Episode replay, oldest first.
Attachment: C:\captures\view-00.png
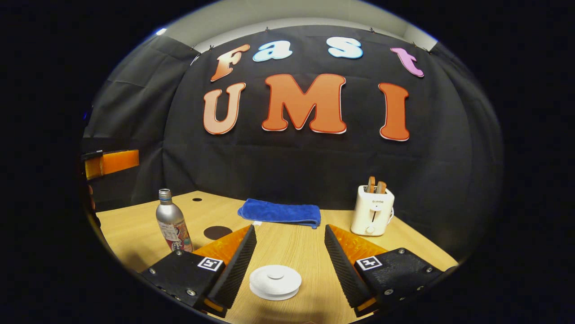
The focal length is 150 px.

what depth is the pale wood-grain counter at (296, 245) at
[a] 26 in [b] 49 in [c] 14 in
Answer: [c] 14 in
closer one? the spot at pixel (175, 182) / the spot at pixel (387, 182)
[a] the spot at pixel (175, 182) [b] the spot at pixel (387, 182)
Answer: [b] the spot at pixel (387, 182)
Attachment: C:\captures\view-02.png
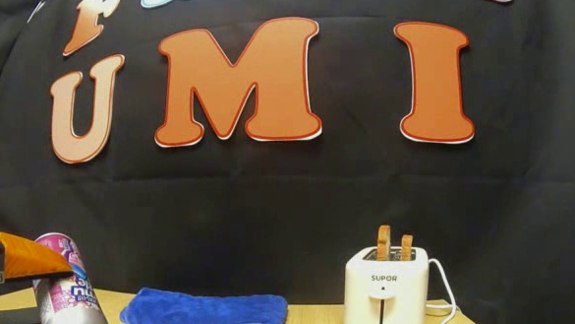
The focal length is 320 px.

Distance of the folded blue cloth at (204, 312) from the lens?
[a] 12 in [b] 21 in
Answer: [b] 21 in
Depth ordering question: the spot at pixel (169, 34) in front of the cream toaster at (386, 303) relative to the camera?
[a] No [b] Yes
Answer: [a] No
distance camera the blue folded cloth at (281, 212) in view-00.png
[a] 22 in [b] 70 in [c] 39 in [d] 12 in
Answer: [a] 22 in
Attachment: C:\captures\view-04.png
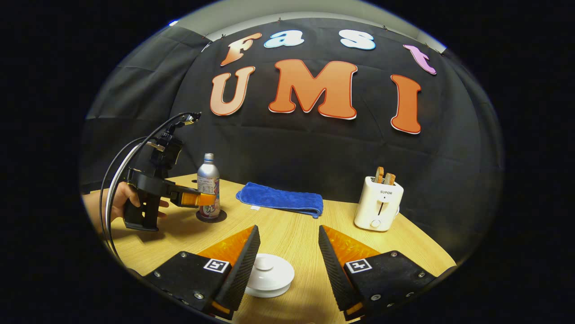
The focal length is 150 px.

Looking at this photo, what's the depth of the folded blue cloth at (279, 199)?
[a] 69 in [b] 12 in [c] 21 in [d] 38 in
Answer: [c] 21 in
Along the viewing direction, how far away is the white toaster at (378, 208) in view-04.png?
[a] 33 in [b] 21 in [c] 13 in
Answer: [c] 13 in
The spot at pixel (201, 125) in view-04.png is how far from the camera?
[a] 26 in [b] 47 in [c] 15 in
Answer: [a] 26 in
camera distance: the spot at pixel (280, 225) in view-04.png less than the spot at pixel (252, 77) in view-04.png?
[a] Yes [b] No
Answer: [a] Yes
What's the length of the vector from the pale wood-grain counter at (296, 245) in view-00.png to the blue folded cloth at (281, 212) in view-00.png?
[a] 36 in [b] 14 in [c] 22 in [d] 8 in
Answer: [d] 8 in
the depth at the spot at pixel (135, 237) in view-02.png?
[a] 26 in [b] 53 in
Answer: [a] 26 in
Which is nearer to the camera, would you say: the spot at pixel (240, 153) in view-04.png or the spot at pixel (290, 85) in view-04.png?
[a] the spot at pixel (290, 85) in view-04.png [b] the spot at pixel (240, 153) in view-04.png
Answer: [a] the spot at pixel (290, 85) in view-04.png
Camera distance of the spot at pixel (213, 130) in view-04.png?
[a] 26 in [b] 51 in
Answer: [a] 26 in
